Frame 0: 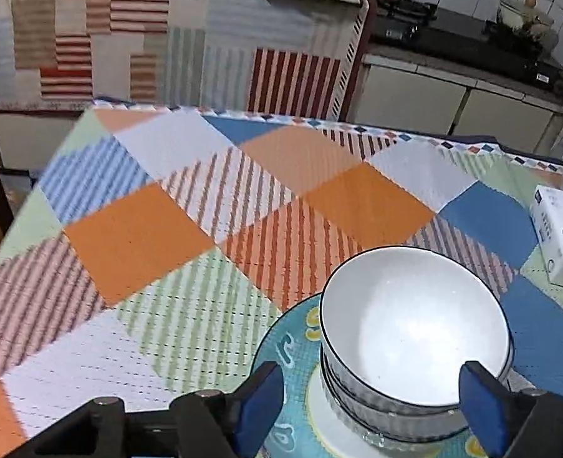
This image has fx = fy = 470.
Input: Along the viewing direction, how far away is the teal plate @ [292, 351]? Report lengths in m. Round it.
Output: approx. 0.3 m
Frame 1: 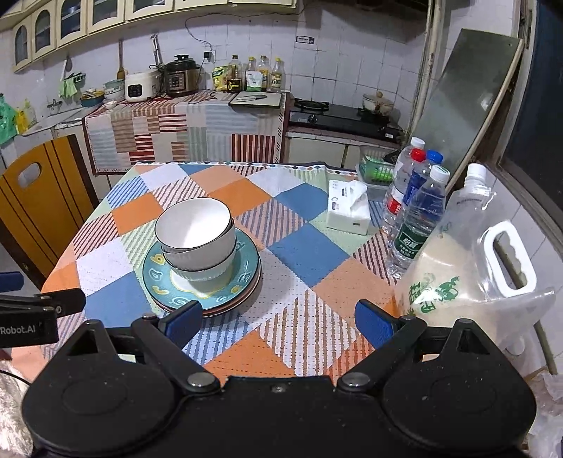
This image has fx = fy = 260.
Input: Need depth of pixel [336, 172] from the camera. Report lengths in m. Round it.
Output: approx. 0.8 m
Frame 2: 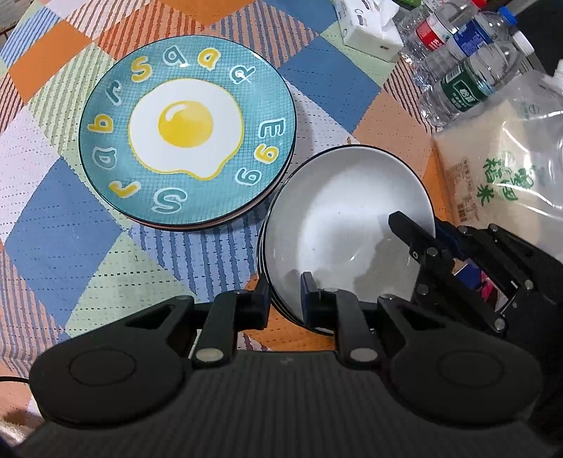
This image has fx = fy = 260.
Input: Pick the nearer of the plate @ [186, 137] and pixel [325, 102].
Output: the plate @ [186, 137]
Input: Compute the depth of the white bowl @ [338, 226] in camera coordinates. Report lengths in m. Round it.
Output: approx. 0.2 m
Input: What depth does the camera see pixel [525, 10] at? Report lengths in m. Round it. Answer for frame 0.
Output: approx. 1.3 m
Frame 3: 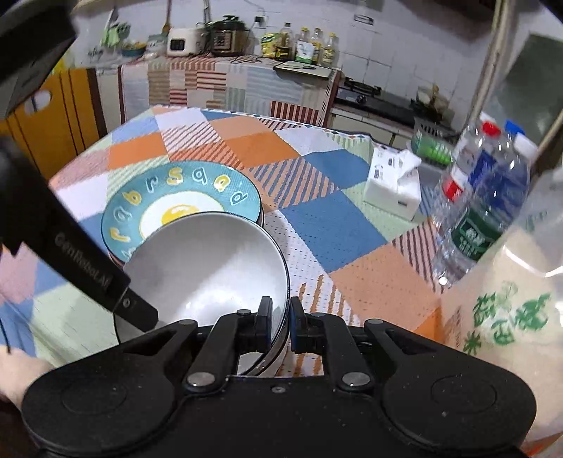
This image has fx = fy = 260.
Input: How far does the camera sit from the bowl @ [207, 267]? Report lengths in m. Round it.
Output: approx. 0.2 m
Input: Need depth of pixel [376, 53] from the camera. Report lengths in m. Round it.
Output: approx. 1.2 m
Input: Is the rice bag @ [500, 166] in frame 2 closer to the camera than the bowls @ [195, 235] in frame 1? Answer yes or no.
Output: yes
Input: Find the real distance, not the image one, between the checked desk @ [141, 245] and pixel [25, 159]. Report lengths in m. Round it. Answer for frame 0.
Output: approx. 1.4 m
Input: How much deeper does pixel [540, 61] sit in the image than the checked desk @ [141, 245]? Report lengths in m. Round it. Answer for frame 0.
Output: approx. 0.8 m
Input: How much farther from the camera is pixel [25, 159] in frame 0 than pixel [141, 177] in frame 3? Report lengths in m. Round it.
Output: 1.2 m
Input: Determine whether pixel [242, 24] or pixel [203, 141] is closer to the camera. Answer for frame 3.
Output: pixel [203, 141]
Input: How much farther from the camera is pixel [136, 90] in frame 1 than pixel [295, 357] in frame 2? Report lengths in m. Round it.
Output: 1.2 m
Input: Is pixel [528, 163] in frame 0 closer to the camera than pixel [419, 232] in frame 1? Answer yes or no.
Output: no
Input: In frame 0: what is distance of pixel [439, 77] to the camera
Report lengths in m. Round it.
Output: approx. 1.3 m
